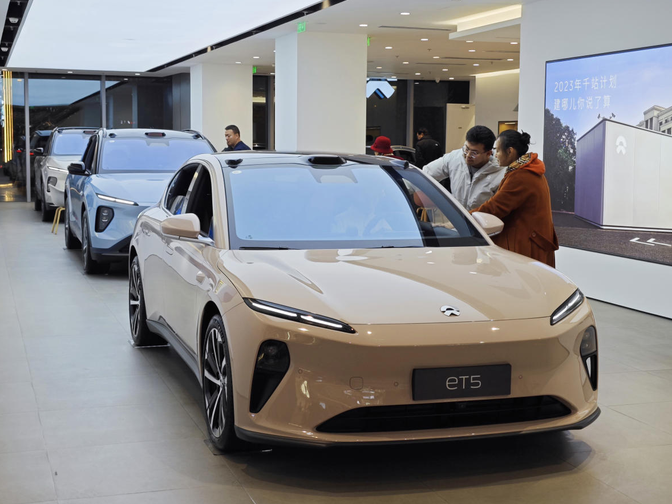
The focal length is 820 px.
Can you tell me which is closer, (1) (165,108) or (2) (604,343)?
(2) (604,343)

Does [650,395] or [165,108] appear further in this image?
[165,108]

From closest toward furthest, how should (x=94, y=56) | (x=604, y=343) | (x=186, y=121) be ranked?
(x=604, y=343)
(x=94, y=56)
(x=186, y=121)

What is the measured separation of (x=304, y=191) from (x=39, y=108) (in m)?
20.6

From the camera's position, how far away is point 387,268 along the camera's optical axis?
12.3 feet

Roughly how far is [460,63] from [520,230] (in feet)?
53.5

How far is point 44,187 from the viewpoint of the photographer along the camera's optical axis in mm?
15625

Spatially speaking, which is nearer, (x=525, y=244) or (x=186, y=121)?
(x=525, y=244)

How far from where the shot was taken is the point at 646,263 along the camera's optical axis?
25.5 ft

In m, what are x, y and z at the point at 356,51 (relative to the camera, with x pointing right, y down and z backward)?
(0.36, -3.50, -14.29)

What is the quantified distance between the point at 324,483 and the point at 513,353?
3.12 feet

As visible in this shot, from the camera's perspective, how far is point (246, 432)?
132 inches

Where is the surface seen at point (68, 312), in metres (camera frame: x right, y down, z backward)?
(-2.33, 0.52, -7.15)

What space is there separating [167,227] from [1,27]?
36.7 feet

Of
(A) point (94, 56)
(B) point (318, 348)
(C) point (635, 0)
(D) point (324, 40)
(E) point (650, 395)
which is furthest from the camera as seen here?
(A) point (94, 56)

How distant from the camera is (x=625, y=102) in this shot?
8.01 m

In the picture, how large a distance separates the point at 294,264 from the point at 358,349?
0.72 m

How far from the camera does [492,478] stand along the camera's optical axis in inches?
137

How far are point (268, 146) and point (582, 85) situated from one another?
18.3 meters

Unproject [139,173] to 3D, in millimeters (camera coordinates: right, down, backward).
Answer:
(-2291, -915, -9570)

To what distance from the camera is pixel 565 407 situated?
3.44 m

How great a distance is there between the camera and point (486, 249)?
4.25 meters

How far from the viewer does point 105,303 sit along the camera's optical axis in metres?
7.61
